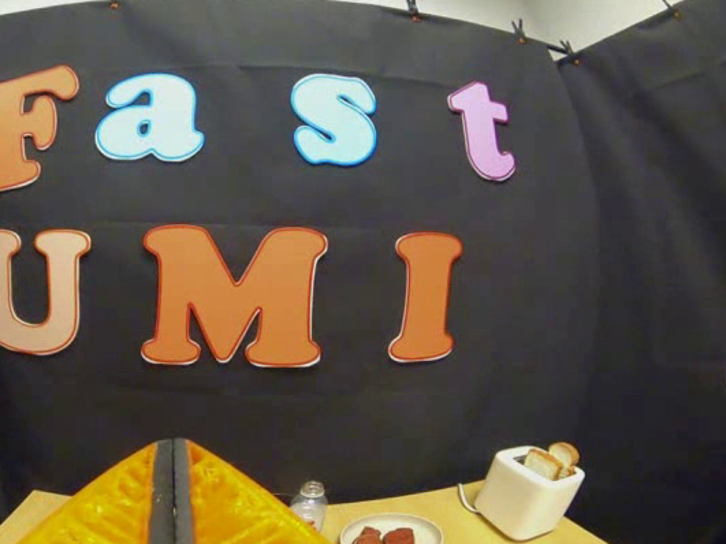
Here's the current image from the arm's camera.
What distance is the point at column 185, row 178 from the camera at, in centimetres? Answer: It's roughly 79.6 cm from the lens.
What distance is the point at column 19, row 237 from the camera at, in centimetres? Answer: It's roughly 69.8 cm from the lens.
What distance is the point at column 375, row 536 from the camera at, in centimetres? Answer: It's roughly 71.7 cm from the lens.
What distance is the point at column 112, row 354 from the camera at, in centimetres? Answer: It's roughly 75.9 cm from the lens.
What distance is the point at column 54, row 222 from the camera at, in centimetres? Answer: It's roughly 71.9 cm from the lens.
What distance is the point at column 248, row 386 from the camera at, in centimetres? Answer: It's roughly 83.3 cm from the lens.
